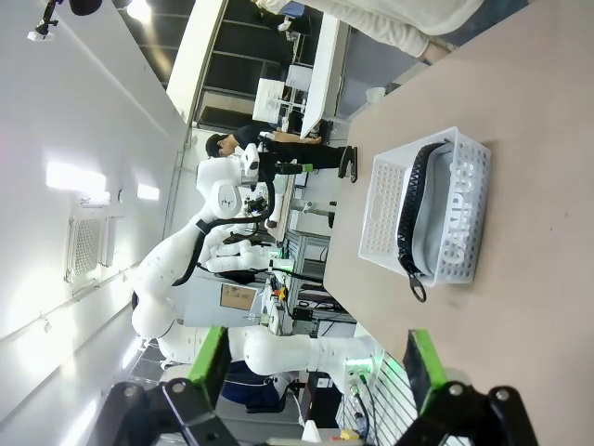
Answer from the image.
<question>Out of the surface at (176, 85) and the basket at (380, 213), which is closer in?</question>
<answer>basket at (380, 213)</answer>
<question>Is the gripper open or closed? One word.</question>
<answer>Open</answer>
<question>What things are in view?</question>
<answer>Table, plastic basket, pouch, robot arms, people, chairs</answer>
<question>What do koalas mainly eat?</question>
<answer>Eucalyptus leaves</answer>
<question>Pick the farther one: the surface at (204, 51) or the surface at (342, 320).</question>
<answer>surface at (204, 51)</answer>
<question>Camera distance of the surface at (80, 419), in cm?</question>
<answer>250</answer>
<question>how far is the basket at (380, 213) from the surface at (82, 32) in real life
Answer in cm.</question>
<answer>230</answer>
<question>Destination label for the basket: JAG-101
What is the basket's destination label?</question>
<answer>The basket's destination label is JAG-101.</answer>
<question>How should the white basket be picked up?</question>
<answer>Grip it by its rim and keep it level so nothing falls out.</answer>
